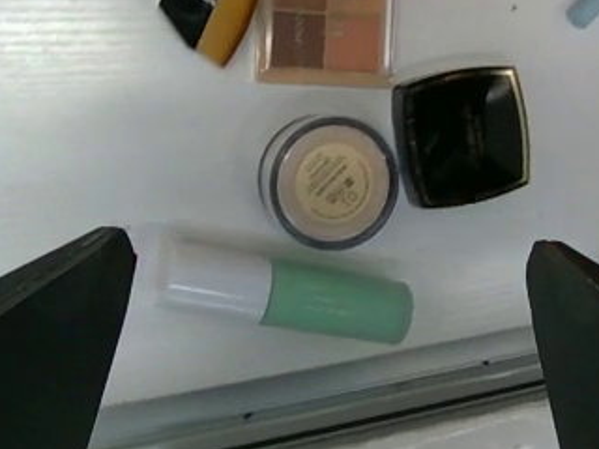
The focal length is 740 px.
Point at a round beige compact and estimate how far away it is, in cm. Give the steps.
Location: (328, 173)
Opposite edges: (261, 183), (397, 183)
Size in pixels = 397 − 261 = 136 px
Physical size ≈ 6.4 cm
Depth = focal length × physical size / size in pixels = 740 × 6.4 / 136 = 34.8 cm
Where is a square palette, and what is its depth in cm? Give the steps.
Location: (324, 36)
Opposite edges: (261, 8), (392, 15)
Size in pixels = √((392 − 261)² + (15 − 8)²) = 131 px
Physical size ≈ 6.4 cm
Depth = focal length × physical size / size in pixels = 740 × 6.4 / 131 = 36.2 cm
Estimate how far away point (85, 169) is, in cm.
32.3
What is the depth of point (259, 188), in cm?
34.5
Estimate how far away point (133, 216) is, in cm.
33.2
